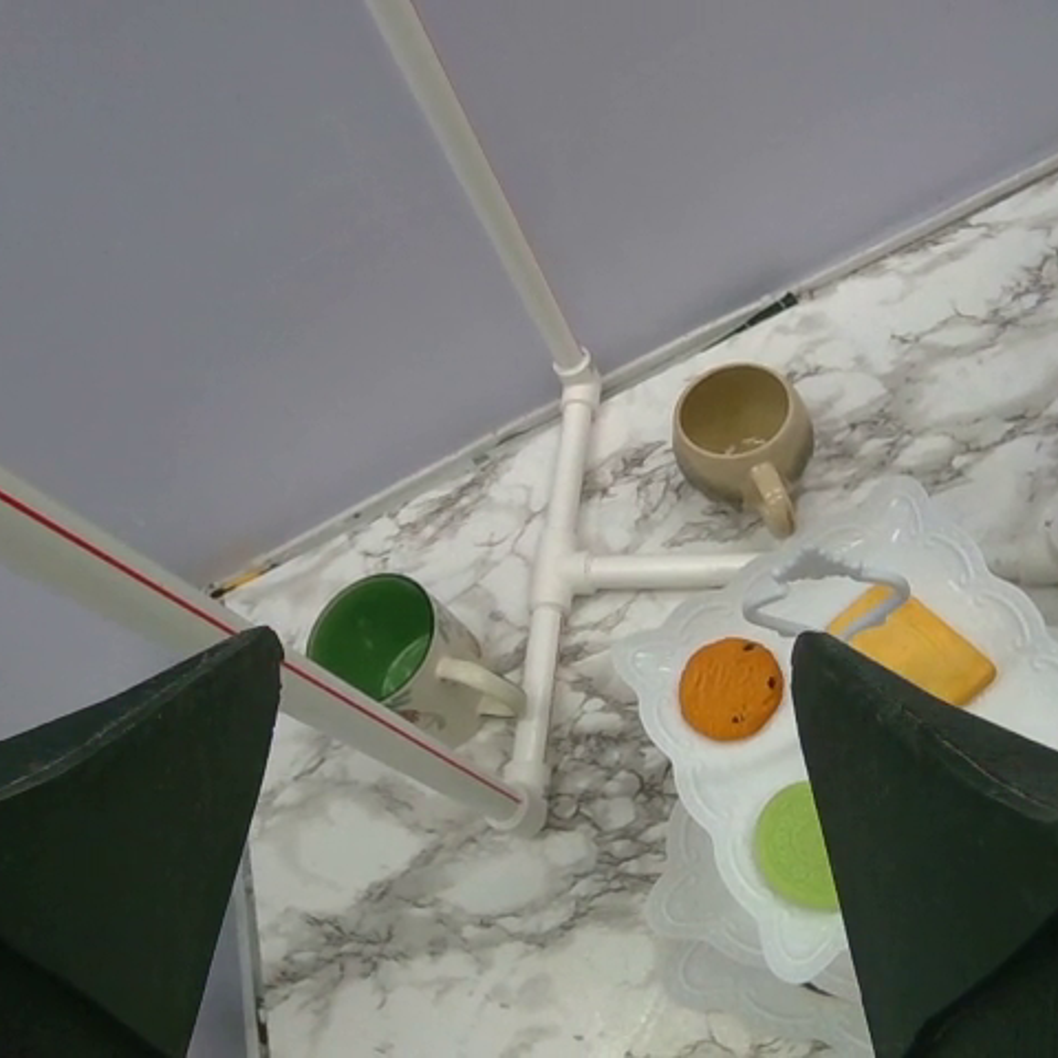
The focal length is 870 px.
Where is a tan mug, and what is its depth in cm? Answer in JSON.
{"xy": [721, 435], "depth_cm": 66.3}
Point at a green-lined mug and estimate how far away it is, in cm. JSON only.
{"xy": [397, 644], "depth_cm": 65.3}
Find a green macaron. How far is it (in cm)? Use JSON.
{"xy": [790, 847], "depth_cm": 30.6}
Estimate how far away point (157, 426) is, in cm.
69.1
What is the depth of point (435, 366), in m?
0.73
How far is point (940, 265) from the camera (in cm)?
73.0
